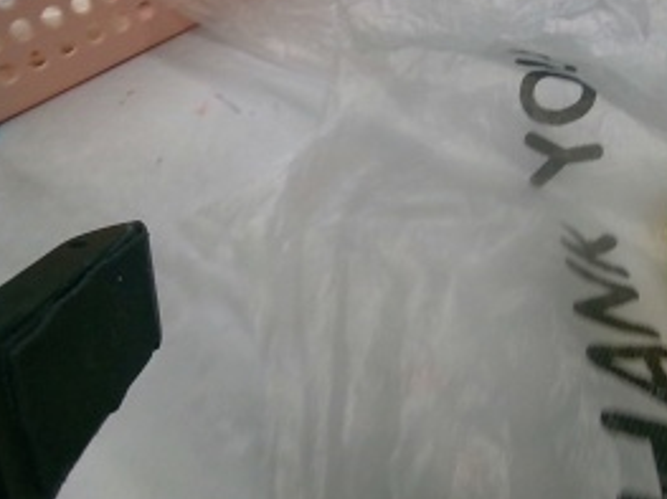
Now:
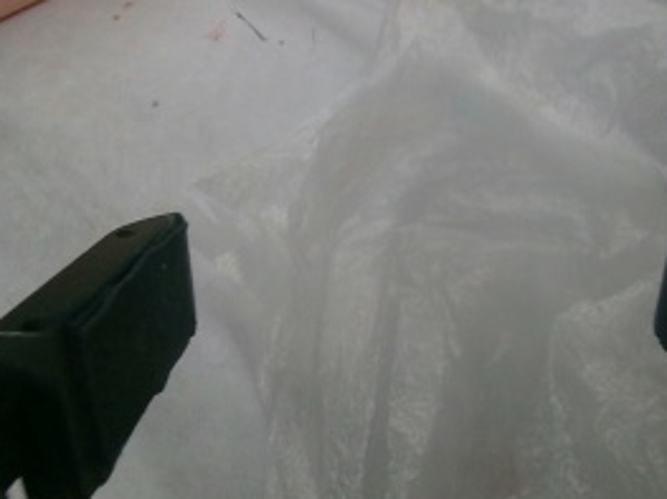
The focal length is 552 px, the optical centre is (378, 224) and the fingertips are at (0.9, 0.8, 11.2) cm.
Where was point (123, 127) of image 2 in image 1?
[136, 178]
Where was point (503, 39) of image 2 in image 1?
[411, 98]
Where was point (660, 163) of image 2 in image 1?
[523, 171]
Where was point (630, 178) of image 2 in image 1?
[506, 183]
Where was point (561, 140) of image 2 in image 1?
[455, 161]
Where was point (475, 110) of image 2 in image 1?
[395, 146]
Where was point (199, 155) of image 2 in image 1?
[196, 193]
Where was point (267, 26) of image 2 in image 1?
[240, 102]
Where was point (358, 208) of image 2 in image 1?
[317, 215]
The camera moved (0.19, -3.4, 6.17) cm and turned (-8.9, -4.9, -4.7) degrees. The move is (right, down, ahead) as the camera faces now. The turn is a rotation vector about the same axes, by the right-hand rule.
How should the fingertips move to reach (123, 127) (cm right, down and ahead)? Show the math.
In image 1: (136, 178)
Lens distortion: small
With the camera's turn undone = (136, 178) rotated by (8.9, 4.9, 4.7) degrees = (193, 75)
Shift in x = 193 - 123 = 70 px
Pixels from centre = 193 - 378 = -185 px
Depth = (focal length · move right - pixels from centre · move ahead) / shift = (552 · 0.19 - (-185) · 6.17) / 70 = (104.88 - (-1141.45)) / 70 = 1246.33 / 70 = 17.8 cm
Right of the camera = (x - centre x) · depth / focal length = (123 - 378) · 17.8 / 552 = -8.2 cm
Down from the camera = (y - centre y) · depth / focal length = (127 - 224) · 17.8 / 552 = -3.1 cm
Offset = (right, down, depth) - fingertips = (-8.2, -3.1, 17.8) - (0.9, 0.8, 11.2) = (-9.1, -3.9, 6.6) cm
Would the fingertips close on that exact spot? no
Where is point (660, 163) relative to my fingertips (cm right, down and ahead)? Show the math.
In image 1: (523, 171)
Lens distortion: small
With the camera's turn undone = (523, 171) rotated by (8.9, 4.9, 4.7) degrees = (587, 95)
Shift in x = 587 - 660 = -73 px
Pixels from centre = 587 - 378 = 209 px
Depth = (focal length · move right - pixels from centre · move ahead) / shift = (552 · 0.19 - 209 · 6.17) / (-73) = (104.88 - 1289.53) / (-73) = -1184.65 / (-73) = 16.2 cm
Right of the camera = (x - centre x) · depth / focal length = (660 - 378) · 16.2 / 552 = 8.3 cm
Down from the camera = (y - centre y) · depth / focal length = (163 - 224) · 16.2 / 552 = -1.8 cm
Offset = (right, down, depth) - fingertips = (8.3, -1.8, 16.2) - (0.9, 0.8, 11.2) = (7.4, -2.6, 5.0) cm
Would the fingertips close on that exact spot? no
